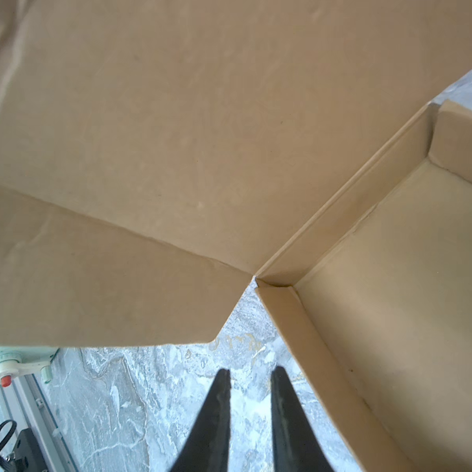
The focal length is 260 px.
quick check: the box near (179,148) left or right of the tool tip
The box near (179,148)? left.
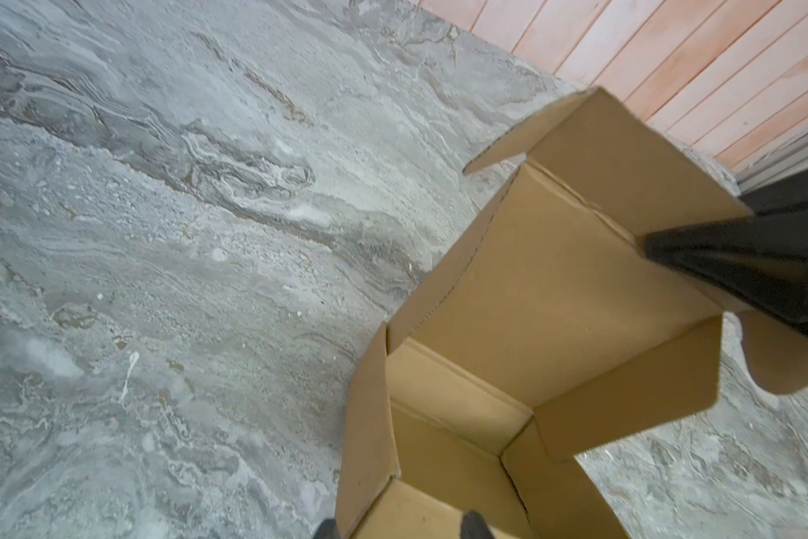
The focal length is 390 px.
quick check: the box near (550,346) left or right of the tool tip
The box near (550,346)? right.
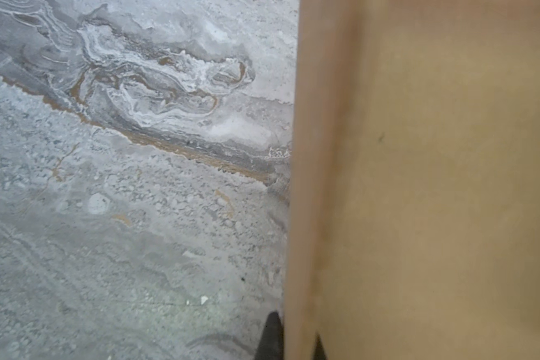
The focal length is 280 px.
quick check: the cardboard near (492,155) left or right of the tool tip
The cardboard near (492,155)? right.
